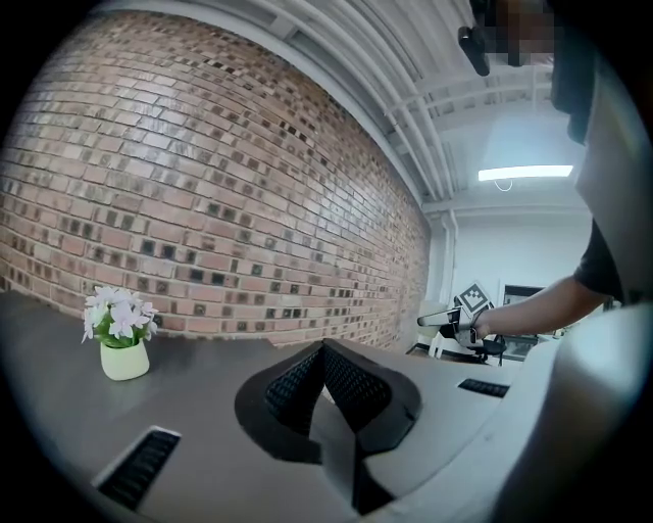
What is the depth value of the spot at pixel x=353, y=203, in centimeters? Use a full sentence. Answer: The spot at pixel x=353, y=203 lies at roughly 100.6 cm from the camera.
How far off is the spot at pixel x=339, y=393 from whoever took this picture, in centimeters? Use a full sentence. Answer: In camera coordinates, the spot at pixel x=339, y=393 has a depth of 7.9 cm.
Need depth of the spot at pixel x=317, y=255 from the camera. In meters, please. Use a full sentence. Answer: From where the picture was taken, the spot at pixel x=317, y=255 is about 0.815 m away.
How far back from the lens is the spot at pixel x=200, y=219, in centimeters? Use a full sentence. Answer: Looking through the camera, the spot at pixel x=200, y=219 is about 44.7 cm away.
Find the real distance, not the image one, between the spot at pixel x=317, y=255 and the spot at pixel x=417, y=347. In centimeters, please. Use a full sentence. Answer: Measured point to point, the spot at pixel x=317, y=255 and the spot at pixel x=417, y=347 are 302.2 cm apart.
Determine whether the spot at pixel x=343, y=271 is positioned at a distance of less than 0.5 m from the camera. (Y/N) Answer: N
